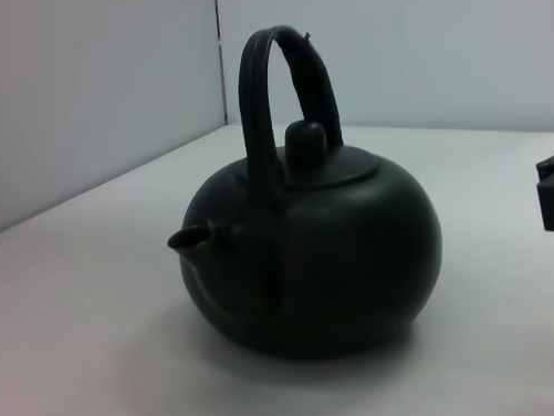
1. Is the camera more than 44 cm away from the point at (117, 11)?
yep
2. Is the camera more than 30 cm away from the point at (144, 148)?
yep
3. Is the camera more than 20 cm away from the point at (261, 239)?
yep
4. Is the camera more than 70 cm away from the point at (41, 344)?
nope
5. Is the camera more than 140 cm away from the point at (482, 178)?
nope
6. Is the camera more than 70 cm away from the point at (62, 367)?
nope
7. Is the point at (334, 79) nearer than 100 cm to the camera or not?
yep
